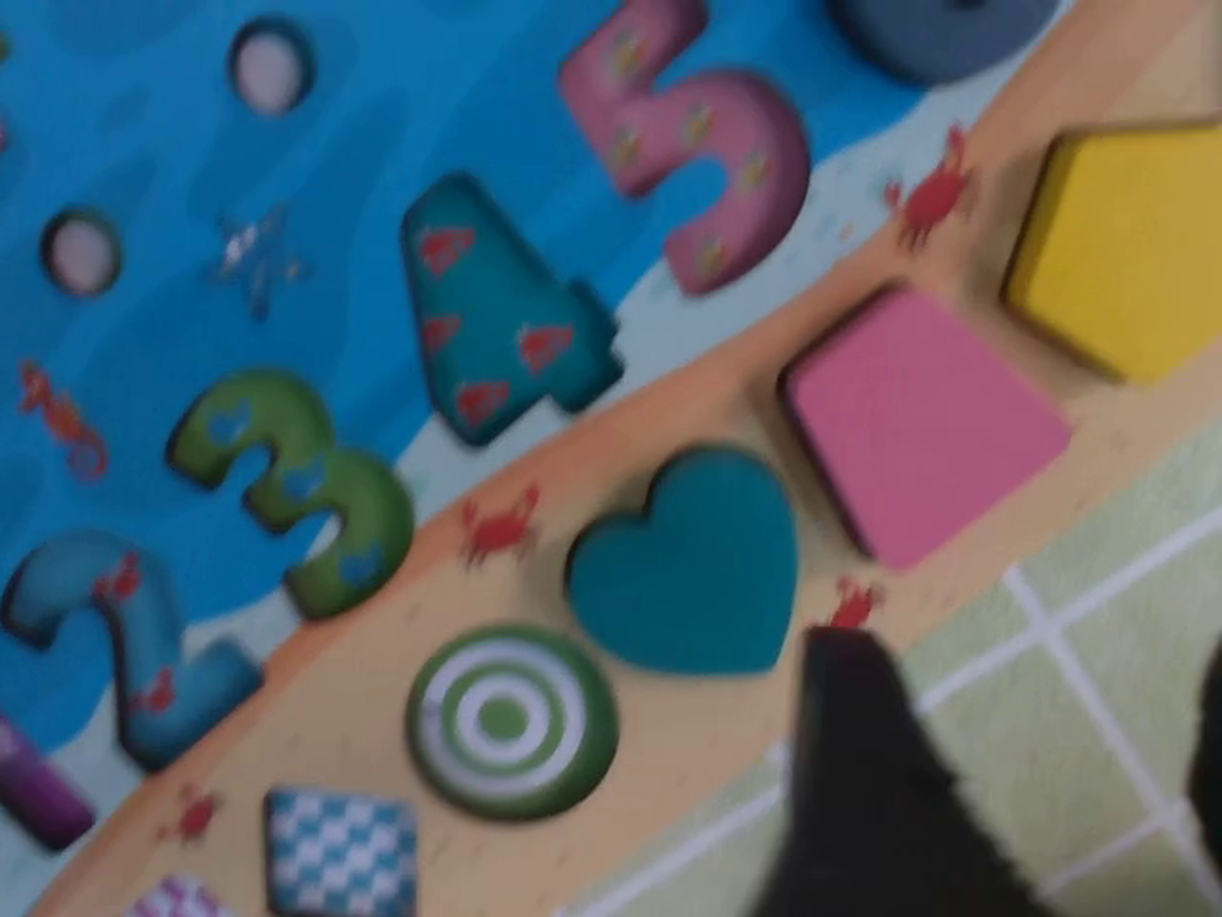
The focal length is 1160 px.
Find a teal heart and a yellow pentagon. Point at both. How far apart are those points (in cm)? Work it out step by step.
Teal heart: at (690, 562), depth ≈ 18.0 cm
Yellow pentagon: at (1127, 241), depth ≈ 16.4 cm
Gap across the image ≈ 7.6 cm
Depth gap = 18.0 - 16.4 = 1.6 cm
Straight-line distance = sqrt(gap across the image^2 + depth gap^2) = sqrt(7.6^2 + 1.6^2) = 7.8 cm
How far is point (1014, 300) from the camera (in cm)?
17.0
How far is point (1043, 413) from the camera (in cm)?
17.1
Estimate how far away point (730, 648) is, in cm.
18.3
